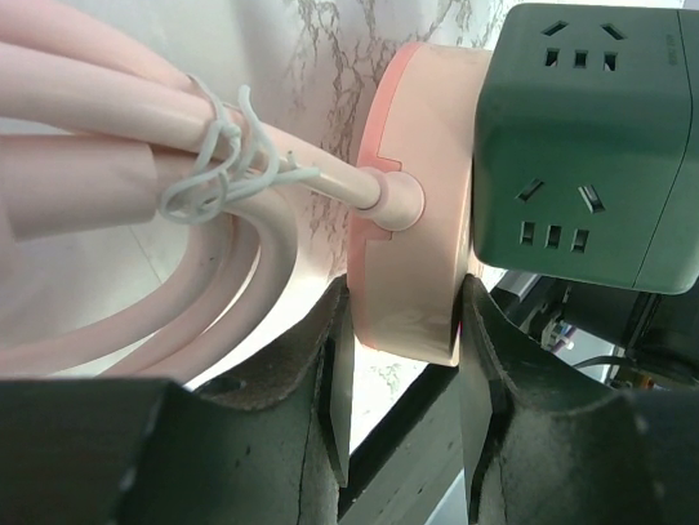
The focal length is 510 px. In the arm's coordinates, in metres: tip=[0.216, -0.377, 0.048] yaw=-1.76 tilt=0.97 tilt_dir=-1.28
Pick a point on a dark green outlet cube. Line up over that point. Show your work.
Dark green outlet cube: at (619, 119)
Where the gripper would land: (310, 247)
Offset right in the image ≈ 0.011 m
Offset up in the image ≈ 0.058 m
Image right, in the arm's axes = (cos(yaw), sin(yaw)) = (cos(-1.76), sin(-1.76)) = (-0.188, -0.982)
Image up, in the arm's axes = (-sin(yaw), cos(yaw)) = (0.982, -0.188)
Move = offset right × image right + offset up × image up = 0.011 × (-0.188, -0.982) + 0.058 × (0.982, -0.188) = (0.055, -0.022) m
New position = tip + move = (0.216, -0.377) + (0.055, -0.022) = (0.271, -0.399) m
Distance to move = √(0.055² + (-0.022)²) = 0.059 m
Lined up already (within 0.02 m)? 0.059 ≥ 0.02, so no
